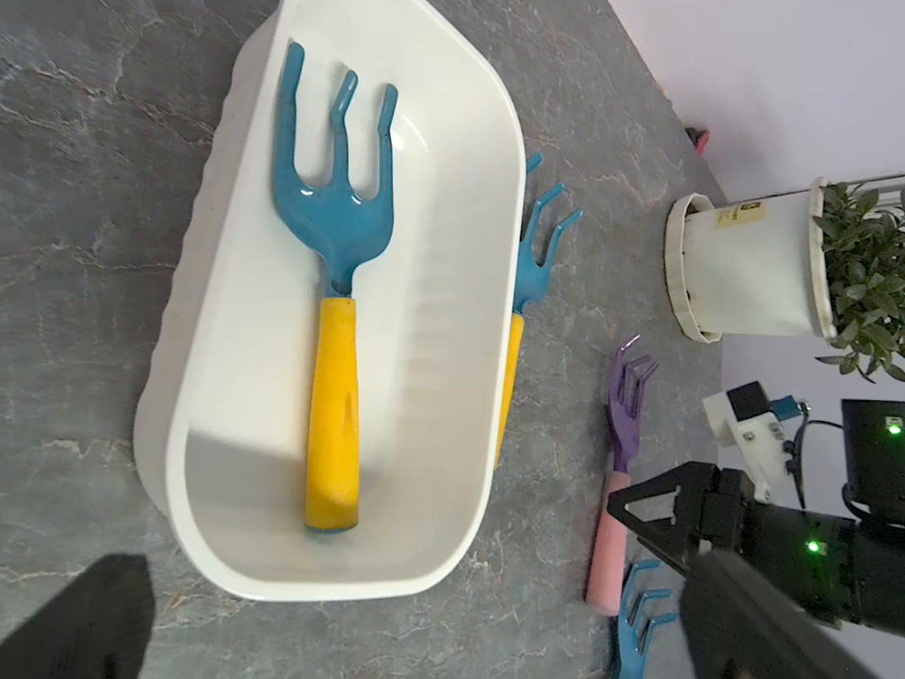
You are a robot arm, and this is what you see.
[request] A person stands across from the camera looking straight at it. To that person, is the yellow handle at (334, 414) on the right or left side of the pink handle at (609, 547)?
[reply] Right
[request] Want the pink handle at (609, 547) farther from the image centre? Push it from which side, left or right?
[reply] Left
